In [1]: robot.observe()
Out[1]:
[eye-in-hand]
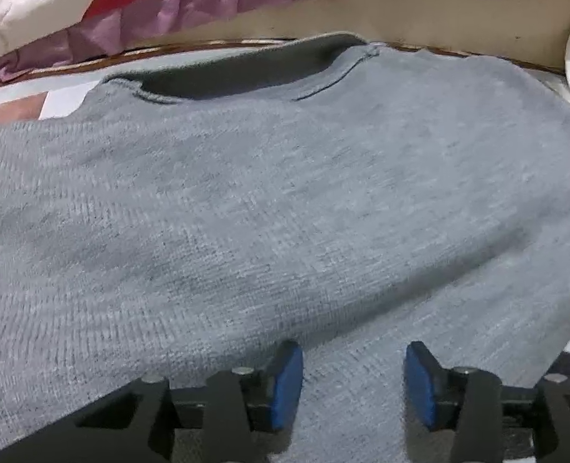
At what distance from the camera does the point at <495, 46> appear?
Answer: 17.9 inches
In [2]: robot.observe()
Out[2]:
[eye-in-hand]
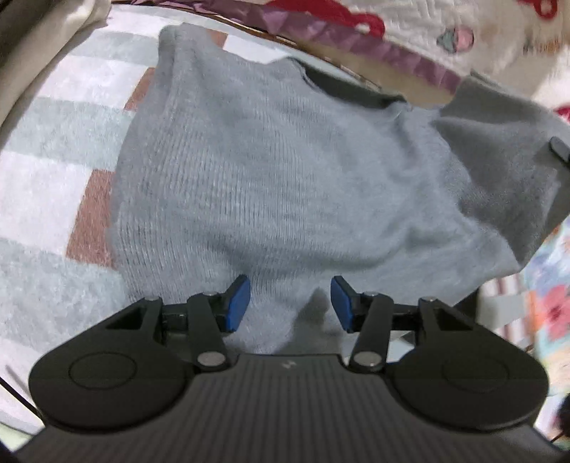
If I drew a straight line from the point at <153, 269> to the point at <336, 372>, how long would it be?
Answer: 4.2 inches
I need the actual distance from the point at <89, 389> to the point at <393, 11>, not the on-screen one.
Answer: 19.7 inches
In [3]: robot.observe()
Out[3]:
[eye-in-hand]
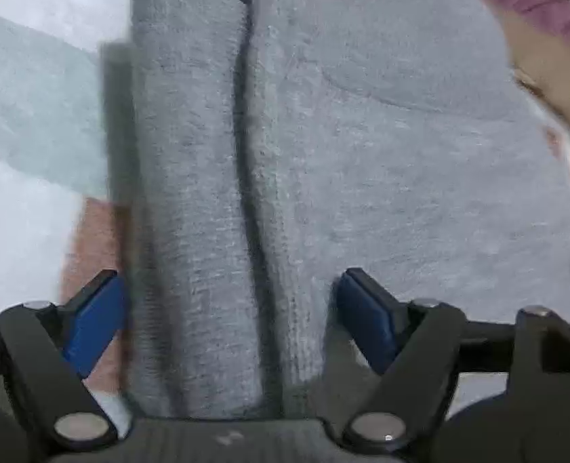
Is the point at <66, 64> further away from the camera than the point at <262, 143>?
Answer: yes
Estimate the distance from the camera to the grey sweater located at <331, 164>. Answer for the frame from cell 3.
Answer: 6.8 inches
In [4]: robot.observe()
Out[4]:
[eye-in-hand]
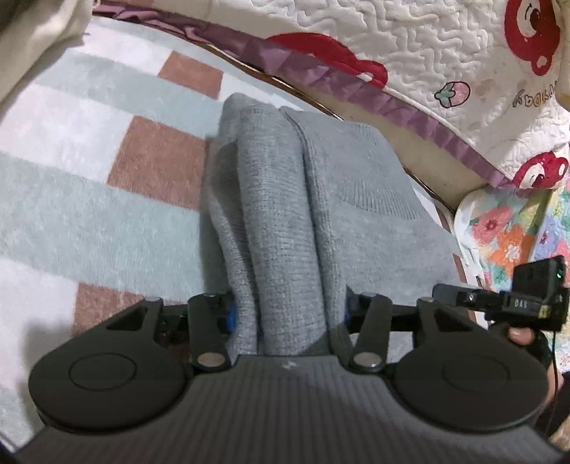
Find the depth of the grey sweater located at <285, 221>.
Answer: 4.8 inches
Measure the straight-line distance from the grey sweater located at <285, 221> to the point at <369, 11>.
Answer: 13.8 inches
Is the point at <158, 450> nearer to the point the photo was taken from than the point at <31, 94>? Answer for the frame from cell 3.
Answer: yes
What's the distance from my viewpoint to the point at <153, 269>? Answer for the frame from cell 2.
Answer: 4.9 inches
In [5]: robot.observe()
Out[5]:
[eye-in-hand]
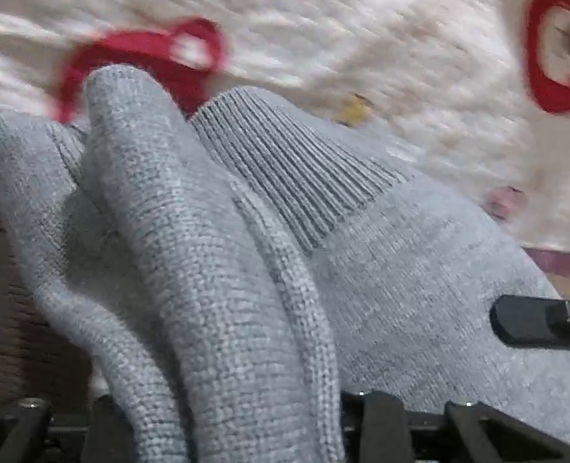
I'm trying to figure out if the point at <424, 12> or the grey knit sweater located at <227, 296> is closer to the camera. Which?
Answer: the grey knit sweater located at <227, 296>
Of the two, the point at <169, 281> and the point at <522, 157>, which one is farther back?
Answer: the point at <522, 157>
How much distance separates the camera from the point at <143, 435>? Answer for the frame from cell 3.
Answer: 2.5 inches
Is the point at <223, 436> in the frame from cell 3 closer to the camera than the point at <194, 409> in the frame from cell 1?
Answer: yes
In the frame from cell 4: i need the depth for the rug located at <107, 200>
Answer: 5.4 inches
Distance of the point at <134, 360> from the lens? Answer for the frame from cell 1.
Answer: 5.0 inches
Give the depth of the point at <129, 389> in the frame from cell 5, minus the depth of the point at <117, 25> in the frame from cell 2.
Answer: -5.7 inches
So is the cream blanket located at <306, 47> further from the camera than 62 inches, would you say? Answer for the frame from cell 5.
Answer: no
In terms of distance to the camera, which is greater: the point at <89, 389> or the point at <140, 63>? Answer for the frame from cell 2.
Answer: the point at <140, 63>
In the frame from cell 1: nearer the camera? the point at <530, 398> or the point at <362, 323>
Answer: the point at <530, 398>
